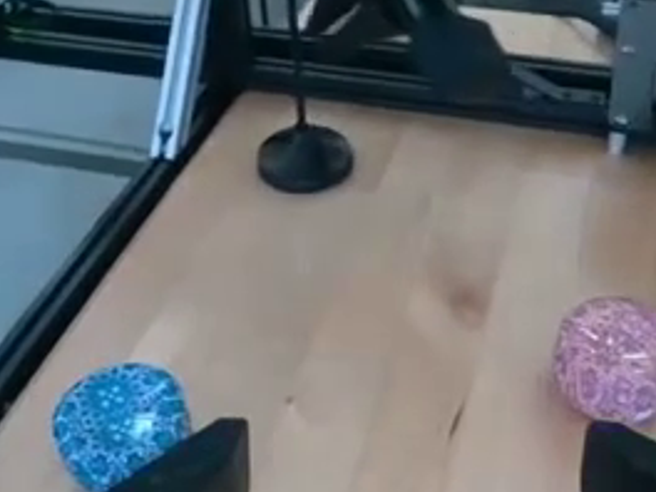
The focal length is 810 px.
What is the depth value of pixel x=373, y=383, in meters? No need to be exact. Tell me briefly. The z-distance from the camera to pixel x=373, y=383 is 0.43 meters.
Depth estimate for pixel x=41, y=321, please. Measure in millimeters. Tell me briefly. Relative to the camera, pixel x=41, y=321 sits at a depth of 468 millimeters.
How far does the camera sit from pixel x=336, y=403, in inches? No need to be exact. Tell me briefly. From where the picture was taken, pixel x=336, y=403 is about 17 inches away.
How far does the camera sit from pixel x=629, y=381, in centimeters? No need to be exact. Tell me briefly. Pixel x=629, y=381 has a depth from the camera of 38 centimeters.
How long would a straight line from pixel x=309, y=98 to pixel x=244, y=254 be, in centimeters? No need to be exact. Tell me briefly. The straight-line distance between pixel x=309, y=98 and pixel x=244, y=254 is 19 centimeters.
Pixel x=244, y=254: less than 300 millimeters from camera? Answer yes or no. no
